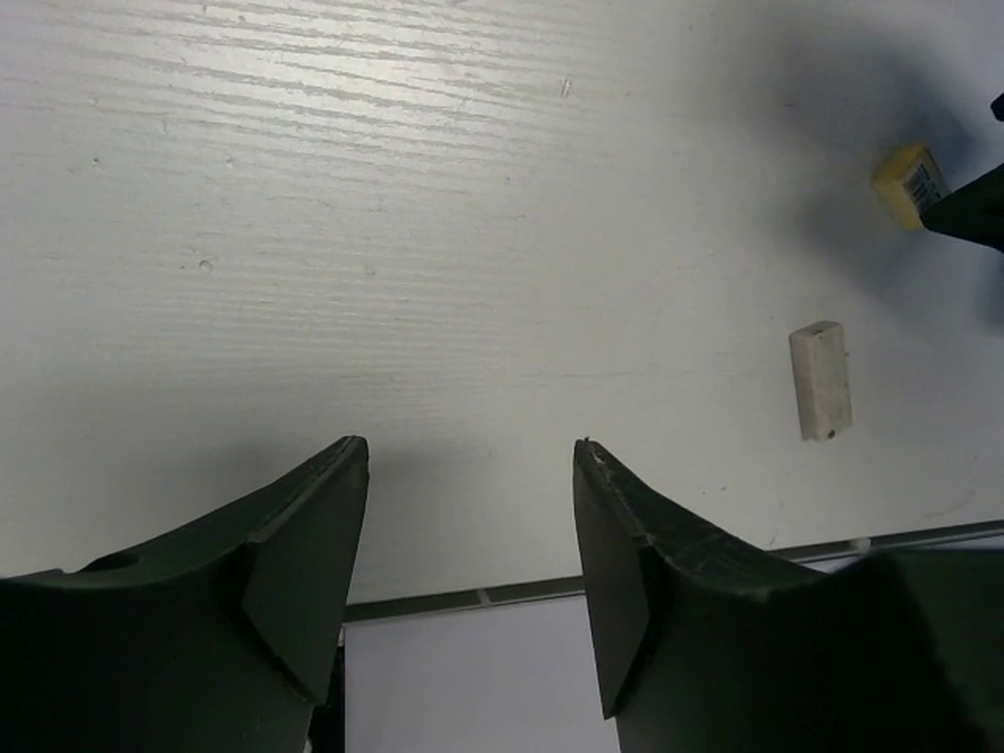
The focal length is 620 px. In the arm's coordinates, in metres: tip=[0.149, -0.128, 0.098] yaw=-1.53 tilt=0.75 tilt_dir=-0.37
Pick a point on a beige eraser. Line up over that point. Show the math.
Beige eraser: at (822, 380)
Spot straight below the gripper: (395, 379)
Offset right in the image ≈ 0.194 m
Offset up in the image ≈ -0.010 m
Image right, in the arm's axes = (cos(yaw), sin(yaw)) = (cos(-1.53), sin(-1.53)) = (0.041, -0.999)
Image up, in the arm's axes = (-sin(yaw), cos(yaw)) = (0.999, 0.041)
Move = offset right × image right + offset up × image up = 0.194 × (0.041, -0.999) + (-0.010) × (0.999, 0.041) = (-0.002, -0.194) m
Goal = tip + move = (0.149, -0.128) + (-0.002, -0.194) = (0.147, -0.322) m
Distance to move = √((-0.002)² + (-0.194)²) = 0.194 m
Lined up before moving (within 0.02 m)? 0.194 ≥ 0.02, so no
